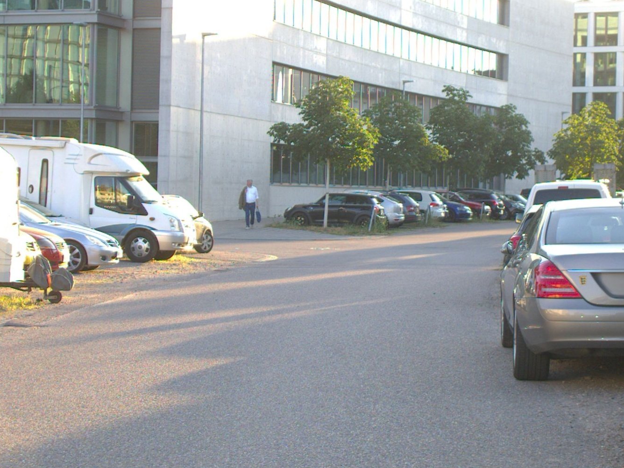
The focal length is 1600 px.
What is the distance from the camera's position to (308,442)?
1002 cm

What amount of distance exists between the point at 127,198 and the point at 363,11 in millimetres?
43904

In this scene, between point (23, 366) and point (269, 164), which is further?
point (269, 164)

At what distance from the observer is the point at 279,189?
68247 mm

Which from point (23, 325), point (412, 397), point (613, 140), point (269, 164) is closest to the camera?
point (412, 397)

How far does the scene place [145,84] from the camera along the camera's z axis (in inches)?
2376

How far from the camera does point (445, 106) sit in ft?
254

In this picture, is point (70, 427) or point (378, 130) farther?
point (378, 130)

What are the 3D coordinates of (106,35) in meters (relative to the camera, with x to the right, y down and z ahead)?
(-7.57, -7.26, 58.62)

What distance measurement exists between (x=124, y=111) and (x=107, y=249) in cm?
2942

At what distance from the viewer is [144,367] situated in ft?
47.6

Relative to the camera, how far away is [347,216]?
59.6 m

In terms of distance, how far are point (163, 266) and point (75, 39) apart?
26.8 meters

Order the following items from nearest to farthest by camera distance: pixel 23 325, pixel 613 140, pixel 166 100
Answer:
pixel 23 325
pixel 613 140
pixel 166 100

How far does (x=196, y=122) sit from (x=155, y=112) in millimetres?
2524

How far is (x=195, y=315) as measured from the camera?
2077 cm

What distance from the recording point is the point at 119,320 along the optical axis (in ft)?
65.1

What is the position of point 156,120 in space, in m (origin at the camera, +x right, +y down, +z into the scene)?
(-5.88, -4.27, 60.39)

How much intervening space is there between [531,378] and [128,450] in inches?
174

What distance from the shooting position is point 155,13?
60.3 metres

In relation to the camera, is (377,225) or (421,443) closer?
(421,443)

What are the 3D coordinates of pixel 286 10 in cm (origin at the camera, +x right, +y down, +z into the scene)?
(-109, -950, 6831)

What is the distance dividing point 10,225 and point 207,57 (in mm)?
37140
